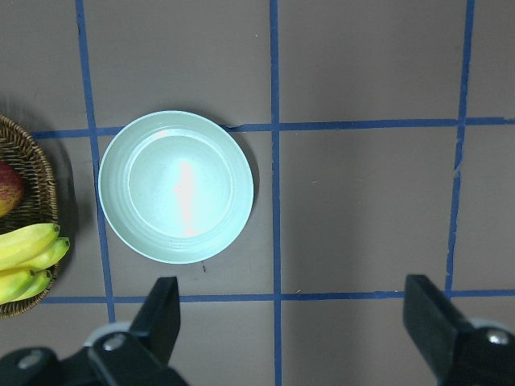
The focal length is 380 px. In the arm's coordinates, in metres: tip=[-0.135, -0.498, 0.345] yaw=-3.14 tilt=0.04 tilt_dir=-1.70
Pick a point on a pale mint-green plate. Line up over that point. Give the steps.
Pale mint-green plate: pixel (175, 186)
Where the gripper would land: (277, 177)
Error right in the picture ≈ -0.134 m
Error up in the picture ≈ -0.011 m
Picture right, in the arm's axes = (cos(yaw), sin(yaw)) = (cos(-3.14), sin(-3.14)) = (-1.000, -0.002)
Picture up, in the arm's axes = (-sin(yaw), cos(yaw)) = (0.002, -1.000)
Move = error right × picture right + error up × picture up = -0.134 × (-1.000, -0.002) + (-0.011) × (0.002, -1.000) = (0.134, 0.011) m
Goal = tip + move = (-0.135, -0.498) + (0.134, 0.011) = (-0.001, -0.487) m
Distance to move = √(0.134² + 0.011²) = 0.134 m
Lined up before the move (within 0.02 m)? 0.134 ≥ 0.02, so no
